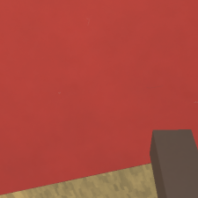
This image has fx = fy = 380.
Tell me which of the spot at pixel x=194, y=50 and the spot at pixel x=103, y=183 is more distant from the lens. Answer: spot at pixel x=103, y=183
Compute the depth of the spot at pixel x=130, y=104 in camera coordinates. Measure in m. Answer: 0.307
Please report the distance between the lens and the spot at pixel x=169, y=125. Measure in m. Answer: 0.313
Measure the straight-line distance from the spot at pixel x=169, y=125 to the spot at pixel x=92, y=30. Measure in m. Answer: 0.101
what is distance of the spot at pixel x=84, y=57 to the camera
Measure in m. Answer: 0.293
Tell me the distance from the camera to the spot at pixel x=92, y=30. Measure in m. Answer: 0.282
